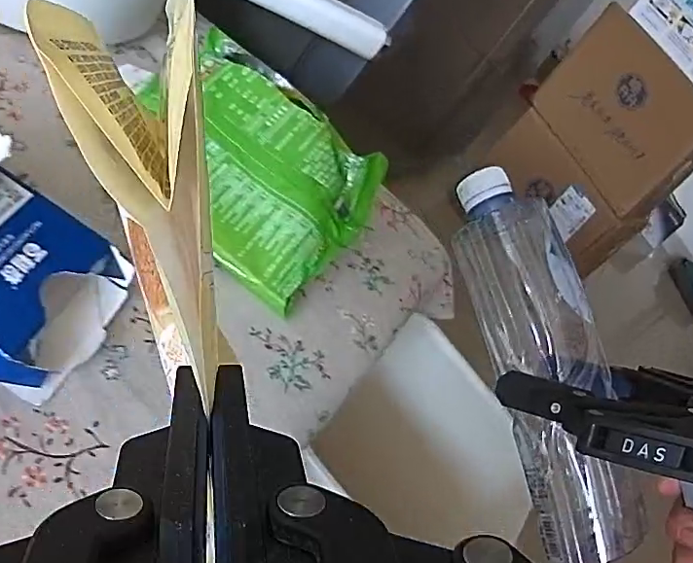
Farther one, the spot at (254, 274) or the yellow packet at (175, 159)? My answer is the spot at (254, 274).
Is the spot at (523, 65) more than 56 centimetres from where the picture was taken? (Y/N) Y
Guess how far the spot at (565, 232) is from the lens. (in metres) The spot at (565, 232) sits about 1.201 metres away.
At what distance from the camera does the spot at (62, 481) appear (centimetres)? That's 22.8 centimetres.
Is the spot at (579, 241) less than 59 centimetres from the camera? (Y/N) N
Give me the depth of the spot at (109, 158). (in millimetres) 101 millimetres, roughly.
